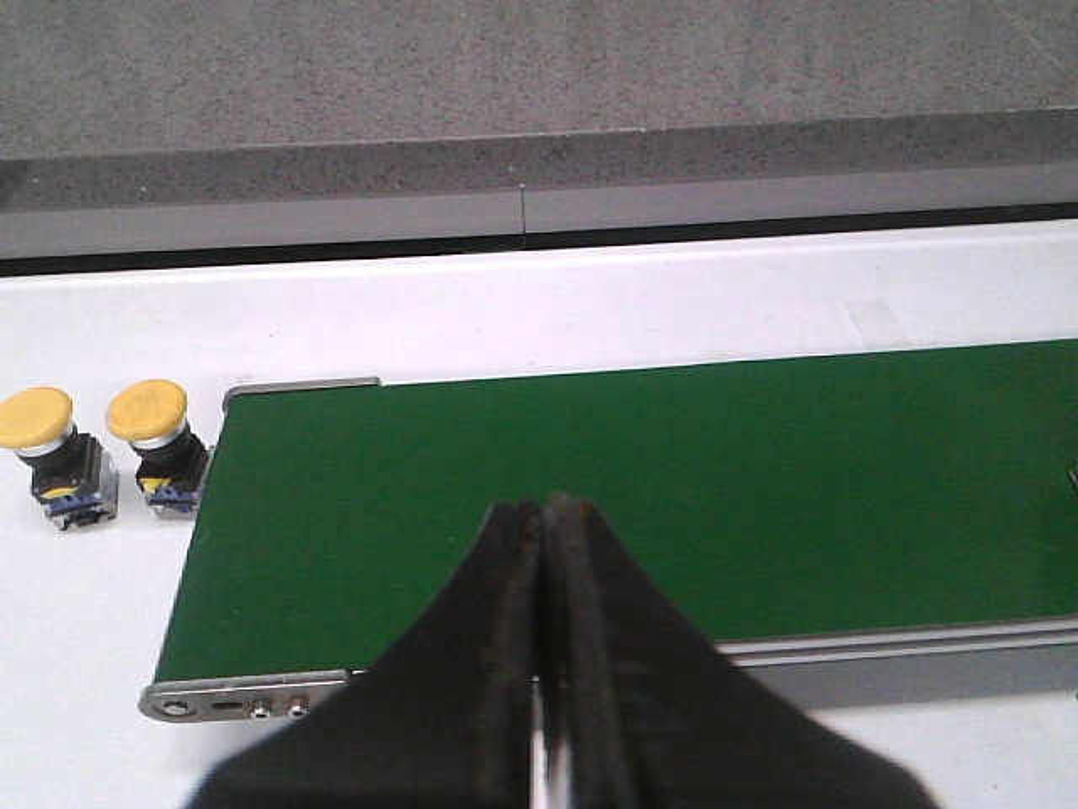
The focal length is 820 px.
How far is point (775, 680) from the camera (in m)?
0.378
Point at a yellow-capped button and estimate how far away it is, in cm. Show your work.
Pixel: (147, 412)
Opposite edges: (110, 410), (186, 410)
Apparent size = 186 - 110 = 76 px
Real size ≈ 3.6 cm
Depth = focal length × real size / apparent size = 820 × 3.6 / 76 = 38.8 cm
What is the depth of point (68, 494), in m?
0.428
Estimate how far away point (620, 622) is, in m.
0.082
